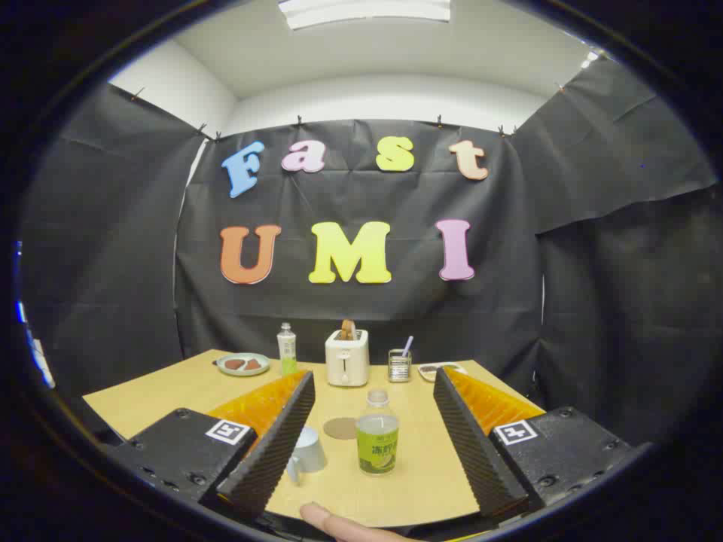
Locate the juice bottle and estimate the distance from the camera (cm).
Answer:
[377, 443], 24.0 cm

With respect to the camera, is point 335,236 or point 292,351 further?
point 335,236

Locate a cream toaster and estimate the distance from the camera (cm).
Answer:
[347,357], 66.7 cm

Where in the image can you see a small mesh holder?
(400, 365)

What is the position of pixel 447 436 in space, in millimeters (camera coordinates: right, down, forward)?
(167, 385, 355)

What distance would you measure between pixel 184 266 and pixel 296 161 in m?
0.850

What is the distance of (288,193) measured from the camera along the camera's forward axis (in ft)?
3.560

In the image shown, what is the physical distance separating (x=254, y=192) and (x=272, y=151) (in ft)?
1.006

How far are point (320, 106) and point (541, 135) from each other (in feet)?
4.306

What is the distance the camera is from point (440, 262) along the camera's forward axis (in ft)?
3.235

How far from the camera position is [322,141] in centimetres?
113.6

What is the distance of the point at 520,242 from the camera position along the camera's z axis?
946 millimetres

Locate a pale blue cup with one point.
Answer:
(308, 454)

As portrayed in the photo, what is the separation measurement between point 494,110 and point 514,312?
153.6 centimetres

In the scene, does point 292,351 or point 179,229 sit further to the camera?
point 179,229

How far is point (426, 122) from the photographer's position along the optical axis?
112.5cm

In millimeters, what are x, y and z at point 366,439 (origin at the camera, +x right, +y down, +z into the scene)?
(1, 254, 245)

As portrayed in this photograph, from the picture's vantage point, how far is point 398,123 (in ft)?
3.716

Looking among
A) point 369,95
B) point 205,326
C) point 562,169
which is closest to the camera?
point 562,169

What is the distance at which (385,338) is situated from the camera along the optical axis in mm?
957

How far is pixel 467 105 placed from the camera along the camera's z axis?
112.9 centimetres

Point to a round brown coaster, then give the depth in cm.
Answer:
(341, 428), 41.3 cm
